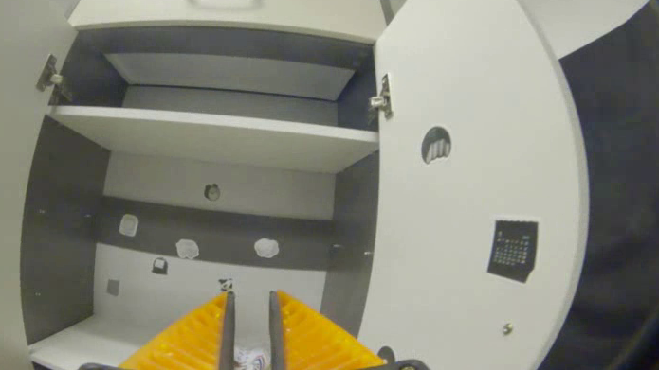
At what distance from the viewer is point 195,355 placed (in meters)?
0.082

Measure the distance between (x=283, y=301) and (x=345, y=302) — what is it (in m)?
0.387

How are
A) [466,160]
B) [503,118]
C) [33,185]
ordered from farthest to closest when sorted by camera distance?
[33,185] → [466,160] → [503,118]

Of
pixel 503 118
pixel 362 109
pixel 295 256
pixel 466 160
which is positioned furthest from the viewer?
pixel 295 256

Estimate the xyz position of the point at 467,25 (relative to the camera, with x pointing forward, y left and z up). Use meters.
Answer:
(0.212, -0.131, 0.148)

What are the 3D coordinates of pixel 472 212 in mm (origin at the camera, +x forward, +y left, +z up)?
(215, -111, -24)

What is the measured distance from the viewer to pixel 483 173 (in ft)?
0.682

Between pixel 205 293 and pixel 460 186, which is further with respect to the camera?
pixel 205 293

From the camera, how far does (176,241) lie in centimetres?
55.2

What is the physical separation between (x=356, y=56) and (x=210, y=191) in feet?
1.339

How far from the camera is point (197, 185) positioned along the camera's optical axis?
580 mm

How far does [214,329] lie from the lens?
102 millimetres

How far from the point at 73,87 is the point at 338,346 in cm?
54.5

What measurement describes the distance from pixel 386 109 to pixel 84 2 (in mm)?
548

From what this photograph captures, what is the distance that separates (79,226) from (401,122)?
1.910ft

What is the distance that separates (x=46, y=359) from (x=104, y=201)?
40.4 cm

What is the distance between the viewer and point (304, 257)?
2.035 feet

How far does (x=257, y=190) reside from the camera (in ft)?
2.013

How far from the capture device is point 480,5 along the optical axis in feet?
0.620

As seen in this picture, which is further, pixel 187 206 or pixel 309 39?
pixel 187 206

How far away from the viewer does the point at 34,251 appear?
284 millimetres

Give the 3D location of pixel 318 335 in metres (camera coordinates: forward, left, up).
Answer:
(0.106, 0.001, -0.067)

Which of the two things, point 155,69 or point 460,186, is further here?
point 155,69
